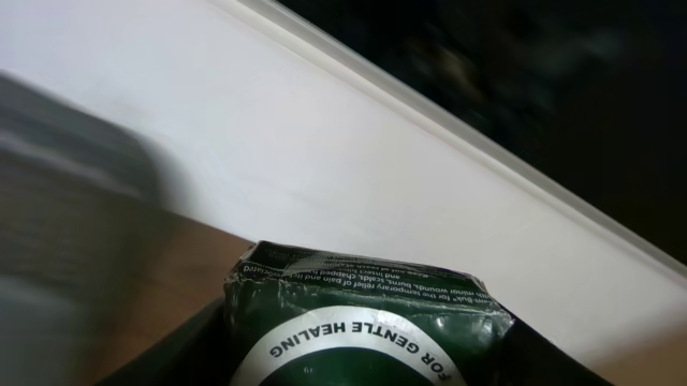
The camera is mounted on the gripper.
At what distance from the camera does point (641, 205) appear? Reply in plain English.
About 1142mm.
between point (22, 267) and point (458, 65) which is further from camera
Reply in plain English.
Point (458, 65) sits farther back.
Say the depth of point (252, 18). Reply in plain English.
Approximately 420mm.
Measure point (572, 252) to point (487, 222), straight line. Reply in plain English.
Looks like 206mm.
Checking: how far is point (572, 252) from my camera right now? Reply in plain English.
669mm.
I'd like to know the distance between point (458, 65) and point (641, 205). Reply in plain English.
Close to 785mm.
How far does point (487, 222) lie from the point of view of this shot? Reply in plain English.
Depth: 615mm.
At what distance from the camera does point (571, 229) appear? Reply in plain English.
Approximately 631mm.
